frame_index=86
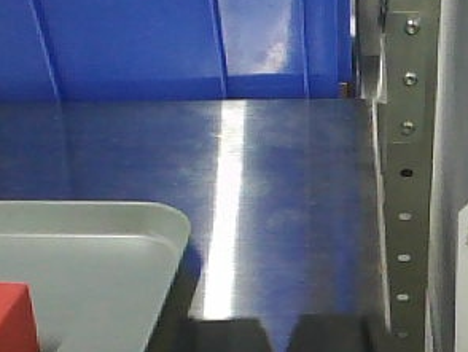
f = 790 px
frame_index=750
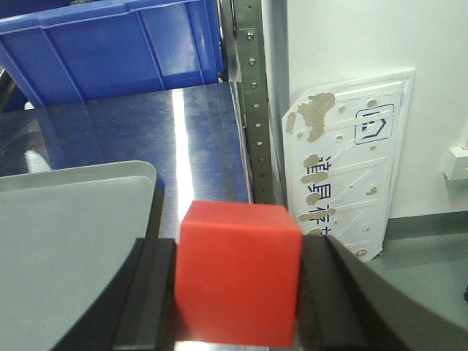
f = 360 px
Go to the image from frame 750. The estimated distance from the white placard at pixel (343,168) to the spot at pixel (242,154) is 60.8 cm.
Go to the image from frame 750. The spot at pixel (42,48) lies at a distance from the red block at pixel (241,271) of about 56.2 cm.
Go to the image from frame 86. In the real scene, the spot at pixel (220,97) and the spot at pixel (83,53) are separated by 11.4 cm, point to point.
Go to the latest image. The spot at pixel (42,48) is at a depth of 53.5 cm.
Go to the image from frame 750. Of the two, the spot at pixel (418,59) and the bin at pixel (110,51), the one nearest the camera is the bin at pixel (110,51).
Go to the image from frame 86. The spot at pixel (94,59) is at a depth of 63.1 cm.
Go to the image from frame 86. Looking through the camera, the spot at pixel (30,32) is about 62.1 cm away.
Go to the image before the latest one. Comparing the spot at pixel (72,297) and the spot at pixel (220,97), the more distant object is the spot at pixel (220,97).
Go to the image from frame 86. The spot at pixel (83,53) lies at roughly 62.9 cm from the camera.
